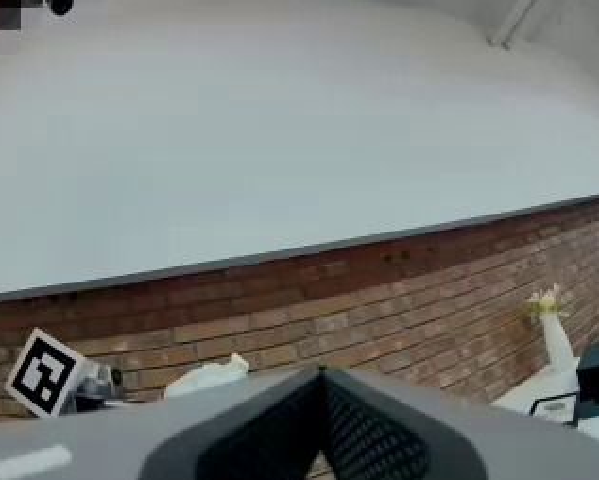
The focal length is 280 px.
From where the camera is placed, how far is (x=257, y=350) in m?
0.833

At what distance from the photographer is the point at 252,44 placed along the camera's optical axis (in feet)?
3.770

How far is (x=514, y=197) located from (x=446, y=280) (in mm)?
503

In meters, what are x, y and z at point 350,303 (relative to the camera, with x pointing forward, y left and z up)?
(0.922, -0.167, -0.211)

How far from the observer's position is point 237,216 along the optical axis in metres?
0.836

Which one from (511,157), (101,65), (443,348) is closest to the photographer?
(443,348)

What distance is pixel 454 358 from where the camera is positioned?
88.9cm

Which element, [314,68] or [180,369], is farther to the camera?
[314,68]

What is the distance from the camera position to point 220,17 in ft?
3.971

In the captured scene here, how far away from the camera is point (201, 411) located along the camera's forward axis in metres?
0.073

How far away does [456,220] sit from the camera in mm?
937

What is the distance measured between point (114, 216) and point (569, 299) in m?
1.926

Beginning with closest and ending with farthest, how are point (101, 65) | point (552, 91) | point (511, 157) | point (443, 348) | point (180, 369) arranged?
point (180, 369) < point (443, 348) < point (101, 65) < point (511, 157) < point (552, 91)

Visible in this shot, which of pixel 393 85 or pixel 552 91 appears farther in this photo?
pixel 552 91

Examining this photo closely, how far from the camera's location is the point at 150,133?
0.905 m

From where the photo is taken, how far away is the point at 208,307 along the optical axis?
0.862 m

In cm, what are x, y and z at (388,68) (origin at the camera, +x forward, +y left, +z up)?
(121.9, -42.3, 83.7)

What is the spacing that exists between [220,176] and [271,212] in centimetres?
20.4

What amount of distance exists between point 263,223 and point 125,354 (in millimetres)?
581

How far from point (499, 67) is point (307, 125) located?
159.0cm

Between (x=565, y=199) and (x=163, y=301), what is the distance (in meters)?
1.833

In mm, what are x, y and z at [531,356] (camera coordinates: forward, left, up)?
(918, -948, -493)

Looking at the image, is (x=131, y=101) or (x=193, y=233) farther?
(x=131, y=101)
